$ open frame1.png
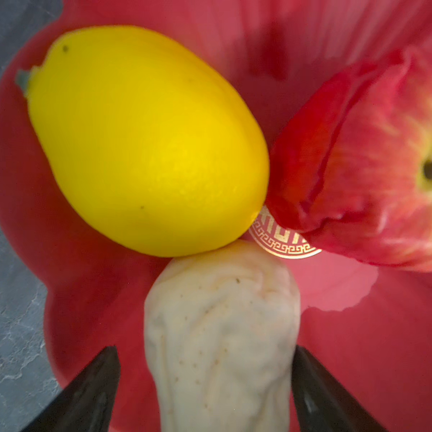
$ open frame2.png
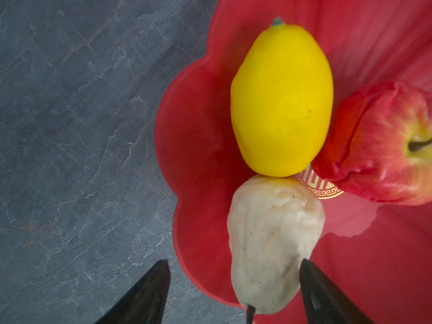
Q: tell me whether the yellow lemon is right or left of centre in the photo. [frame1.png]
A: Left
